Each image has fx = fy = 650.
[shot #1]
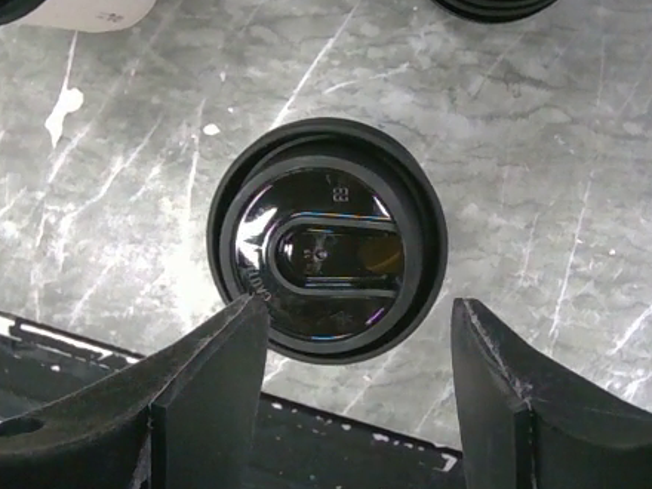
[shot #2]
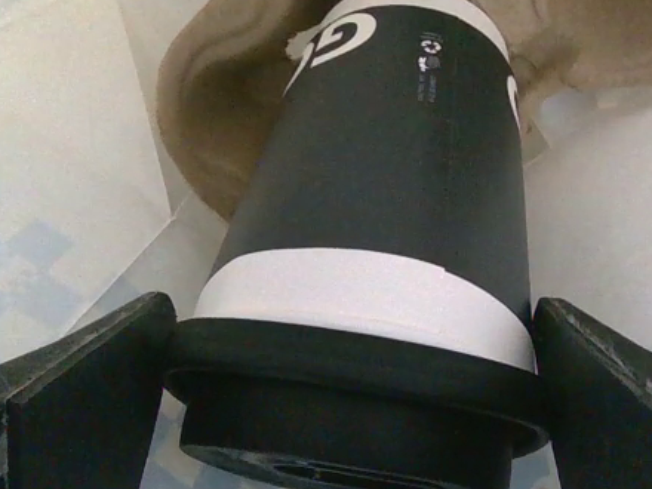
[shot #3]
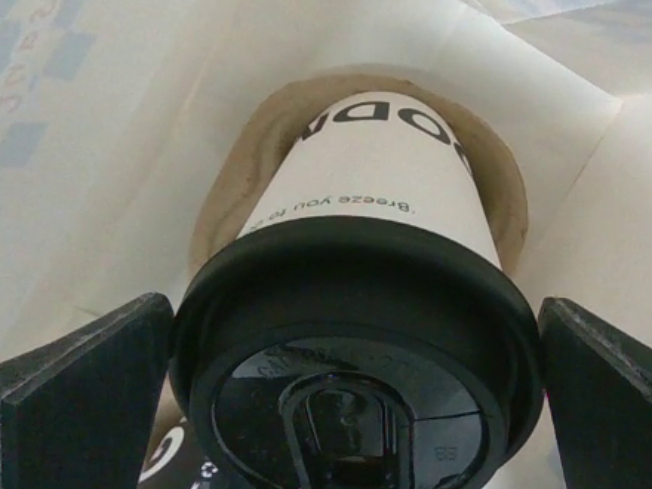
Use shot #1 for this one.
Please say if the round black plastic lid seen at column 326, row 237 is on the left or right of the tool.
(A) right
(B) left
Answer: B
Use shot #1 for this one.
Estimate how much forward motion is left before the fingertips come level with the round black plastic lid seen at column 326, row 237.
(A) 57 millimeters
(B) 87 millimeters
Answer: A
